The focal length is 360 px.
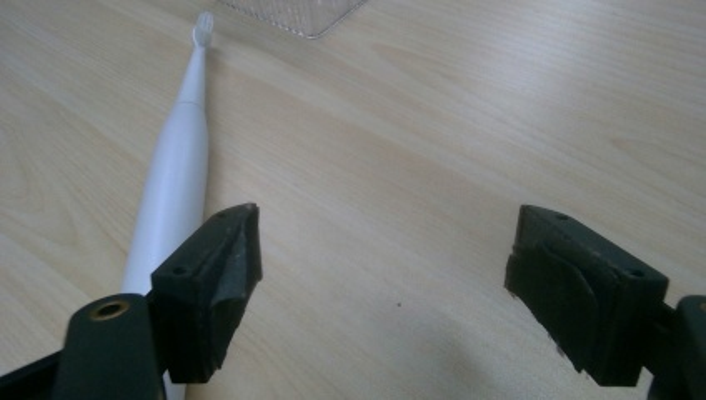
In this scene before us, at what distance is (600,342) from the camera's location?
6.8 centimetres

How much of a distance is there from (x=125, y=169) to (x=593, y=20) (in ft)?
0.99

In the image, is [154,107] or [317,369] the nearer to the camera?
[317,369]

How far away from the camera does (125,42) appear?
0.24 metres

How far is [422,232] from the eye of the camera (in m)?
0.16

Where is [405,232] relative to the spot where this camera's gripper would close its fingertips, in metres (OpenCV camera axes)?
(0.015, 0.008, 0.050)

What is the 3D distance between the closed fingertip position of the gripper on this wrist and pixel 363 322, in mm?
51

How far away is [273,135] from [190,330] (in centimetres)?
14.2

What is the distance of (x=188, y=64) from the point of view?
8.25 inches

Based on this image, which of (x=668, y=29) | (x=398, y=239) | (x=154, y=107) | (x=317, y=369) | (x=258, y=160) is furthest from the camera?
(x=668, y=29)

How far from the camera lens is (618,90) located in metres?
0.20

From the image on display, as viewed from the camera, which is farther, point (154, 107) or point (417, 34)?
point (417, 34)

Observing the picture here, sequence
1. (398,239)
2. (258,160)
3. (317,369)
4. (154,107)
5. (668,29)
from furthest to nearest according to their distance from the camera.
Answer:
(668,29) > (154,107) > (258,160) > (398,239) > (317,369)

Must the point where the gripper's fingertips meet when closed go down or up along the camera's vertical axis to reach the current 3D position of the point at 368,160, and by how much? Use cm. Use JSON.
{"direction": "up", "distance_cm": 2.6}

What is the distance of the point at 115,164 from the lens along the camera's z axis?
0.617ft

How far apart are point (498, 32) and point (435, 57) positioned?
51 millimetres

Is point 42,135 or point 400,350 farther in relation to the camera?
point 42,135

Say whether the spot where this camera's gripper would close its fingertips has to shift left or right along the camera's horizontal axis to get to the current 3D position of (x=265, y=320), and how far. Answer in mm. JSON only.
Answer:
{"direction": "left", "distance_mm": 43}

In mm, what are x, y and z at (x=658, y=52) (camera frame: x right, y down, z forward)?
(189, -91, 222)

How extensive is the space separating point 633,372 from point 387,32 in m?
0.23

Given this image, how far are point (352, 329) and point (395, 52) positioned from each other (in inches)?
6.72

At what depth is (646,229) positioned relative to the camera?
159 mm

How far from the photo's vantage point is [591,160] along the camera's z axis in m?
0.18

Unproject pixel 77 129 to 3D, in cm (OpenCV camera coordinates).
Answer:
(-15.5, -4.0, 20.3)

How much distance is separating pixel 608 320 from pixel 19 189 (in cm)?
24.6

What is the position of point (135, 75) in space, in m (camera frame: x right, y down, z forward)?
(-0.136, -0.078, 0.225)

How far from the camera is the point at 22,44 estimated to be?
0.25 meters
